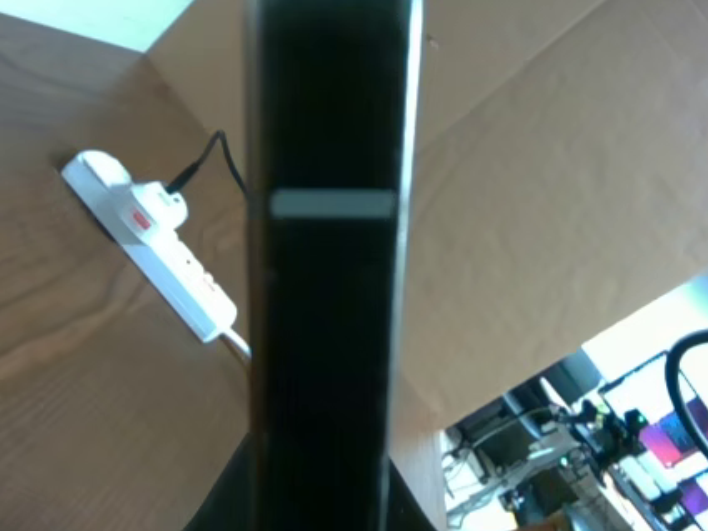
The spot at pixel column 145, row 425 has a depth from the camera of 37.0 cm.
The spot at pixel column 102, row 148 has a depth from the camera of 55.8 cm.
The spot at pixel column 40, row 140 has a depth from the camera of 46.8 cm.
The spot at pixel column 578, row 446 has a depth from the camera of 210.2 cm.
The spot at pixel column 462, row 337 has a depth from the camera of 90.7 cm.
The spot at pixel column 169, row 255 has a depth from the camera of 48.7 cm.
